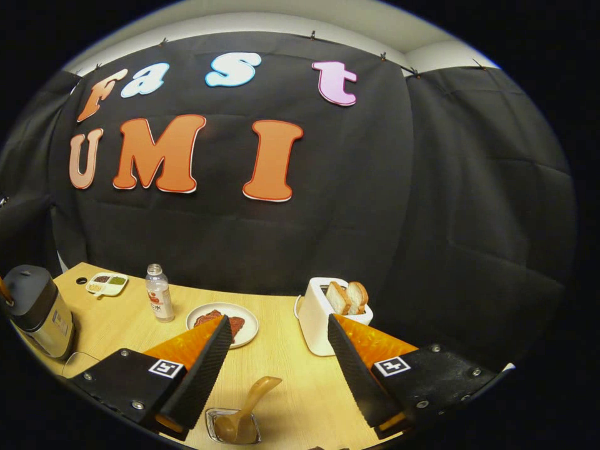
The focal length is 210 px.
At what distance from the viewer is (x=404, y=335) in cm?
63.0

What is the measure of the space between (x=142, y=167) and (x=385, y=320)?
1.192 m

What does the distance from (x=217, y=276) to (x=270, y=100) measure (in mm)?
750

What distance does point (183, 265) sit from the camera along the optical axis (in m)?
0.638

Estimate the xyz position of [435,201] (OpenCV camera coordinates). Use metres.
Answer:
(0.535, -0.105, 0.646)

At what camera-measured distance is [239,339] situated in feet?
1.370

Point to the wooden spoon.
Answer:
(251, 400)

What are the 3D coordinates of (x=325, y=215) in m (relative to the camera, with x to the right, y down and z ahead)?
(0.092, -0.038, 0.701)

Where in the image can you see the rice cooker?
(35, 306)

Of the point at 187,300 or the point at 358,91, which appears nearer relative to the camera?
the point at 187,300

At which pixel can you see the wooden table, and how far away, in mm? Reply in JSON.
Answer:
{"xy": [283, 369], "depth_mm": 342}

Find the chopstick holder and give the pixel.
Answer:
(232, 428)

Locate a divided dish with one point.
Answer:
(106, 283)

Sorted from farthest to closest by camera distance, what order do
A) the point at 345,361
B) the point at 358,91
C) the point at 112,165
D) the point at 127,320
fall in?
the point at 358,91 → the point at 112,165 → the point at 127,320 → the point at 345,361

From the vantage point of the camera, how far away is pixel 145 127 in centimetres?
46.9

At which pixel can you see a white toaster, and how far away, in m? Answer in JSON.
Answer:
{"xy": [320, 315], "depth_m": 0.413}

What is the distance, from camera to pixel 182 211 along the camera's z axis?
0.597 m

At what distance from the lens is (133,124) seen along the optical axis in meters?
0.444

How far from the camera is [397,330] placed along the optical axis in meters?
0.672

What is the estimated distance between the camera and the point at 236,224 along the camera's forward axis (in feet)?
2.119

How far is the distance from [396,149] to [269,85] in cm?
56.6

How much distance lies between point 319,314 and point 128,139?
0.890 meters

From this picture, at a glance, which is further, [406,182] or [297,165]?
[406,182]
